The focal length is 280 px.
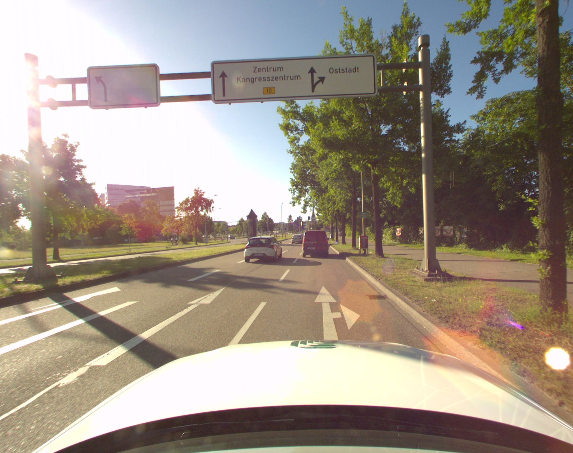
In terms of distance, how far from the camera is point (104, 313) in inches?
237

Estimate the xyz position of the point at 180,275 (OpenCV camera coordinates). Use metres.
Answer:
(-4.03, 1.88, 11.43)

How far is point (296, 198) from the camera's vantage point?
32143 millimetres

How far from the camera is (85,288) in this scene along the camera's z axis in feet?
29.9

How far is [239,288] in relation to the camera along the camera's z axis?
26.9 feet

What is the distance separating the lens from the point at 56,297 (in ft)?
25.8

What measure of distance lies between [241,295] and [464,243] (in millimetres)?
18758

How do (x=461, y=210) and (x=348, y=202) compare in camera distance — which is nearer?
(x=461, y=210)

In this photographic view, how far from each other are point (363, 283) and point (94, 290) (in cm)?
787

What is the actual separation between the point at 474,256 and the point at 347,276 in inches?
294

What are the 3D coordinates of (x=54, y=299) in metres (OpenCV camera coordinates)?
(-5.81, 1.82, 7.71)

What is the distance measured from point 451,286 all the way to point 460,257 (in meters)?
7.34

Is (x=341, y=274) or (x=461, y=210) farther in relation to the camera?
(x=461, y=210)

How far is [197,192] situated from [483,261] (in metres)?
52.5

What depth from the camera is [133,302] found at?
694 centimetres

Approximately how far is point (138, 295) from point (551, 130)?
901 centimetres

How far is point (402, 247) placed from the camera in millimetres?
22745

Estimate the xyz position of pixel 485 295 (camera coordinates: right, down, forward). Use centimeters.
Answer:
(410, 139, 548)

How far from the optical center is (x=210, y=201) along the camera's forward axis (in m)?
57.4

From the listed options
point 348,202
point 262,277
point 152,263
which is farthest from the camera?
point 348,202

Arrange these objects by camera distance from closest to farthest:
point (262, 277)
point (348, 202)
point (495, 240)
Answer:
point (262, 277) → point (495, 240) → point (348, 202)

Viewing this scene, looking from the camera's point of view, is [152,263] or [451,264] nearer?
[451,264]

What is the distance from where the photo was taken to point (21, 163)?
80.4ft
